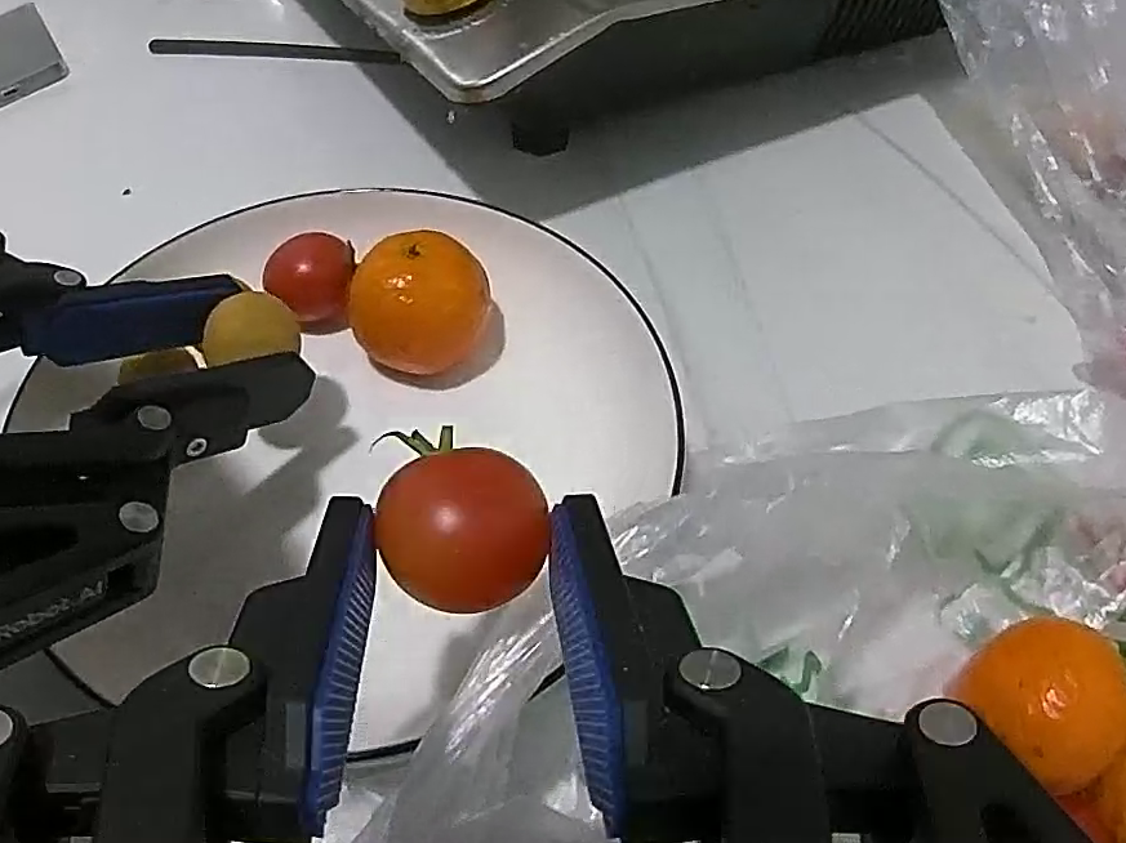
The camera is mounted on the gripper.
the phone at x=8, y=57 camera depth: 44.0 cm.
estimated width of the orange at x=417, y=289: 3.8 cm.
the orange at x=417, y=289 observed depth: 21.2 cm.
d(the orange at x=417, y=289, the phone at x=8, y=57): 39.6 cm.
